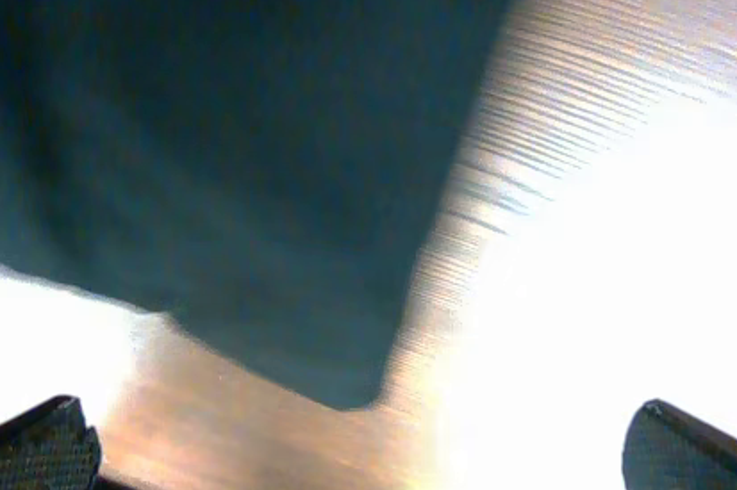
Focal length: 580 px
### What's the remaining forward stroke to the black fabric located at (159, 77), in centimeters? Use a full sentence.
Along the tool axis, the black fabric located at (159, 77) sits beyond the tool tip by 11.6 cm.

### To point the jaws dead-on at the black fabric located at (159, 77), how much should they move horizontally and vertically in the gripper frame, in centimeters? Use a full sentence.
To center the black fabric located at (159, 77) on the tool axis, the gripper moves 6.5 cm left and 3.5 cm up.

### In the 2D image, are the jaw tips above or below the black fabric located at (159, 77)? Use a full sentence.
The jaw tips appear below the black fabric located at (159, 77) in the 2D image.

